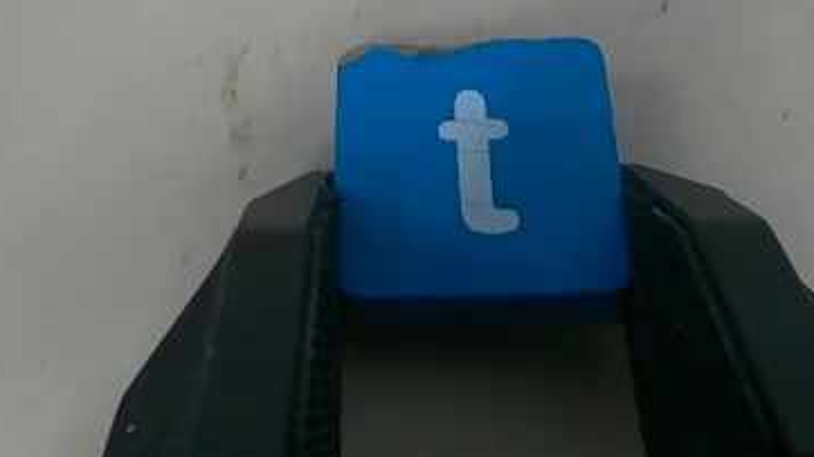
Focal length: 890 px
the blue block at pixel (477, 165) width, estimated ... 3 cm
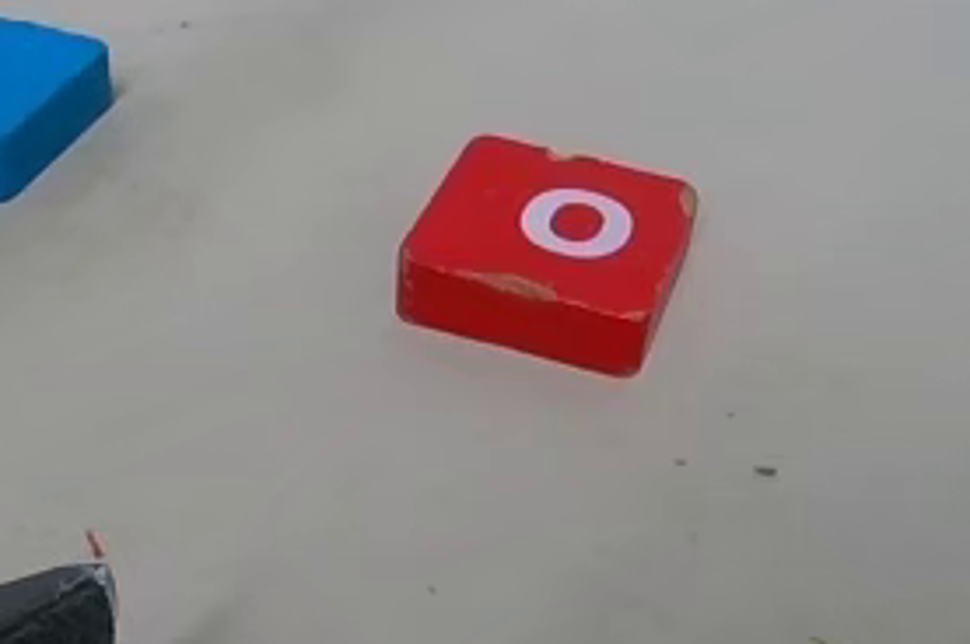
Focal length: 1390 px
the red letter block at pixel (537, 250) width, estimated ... 3 cm
